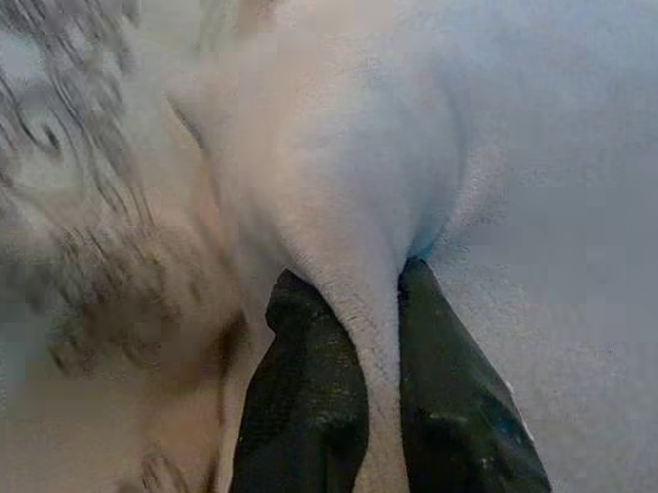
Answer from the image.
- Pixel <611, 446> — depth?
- 3.3 in
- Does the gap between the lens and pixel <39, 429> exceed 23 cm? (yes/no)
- No
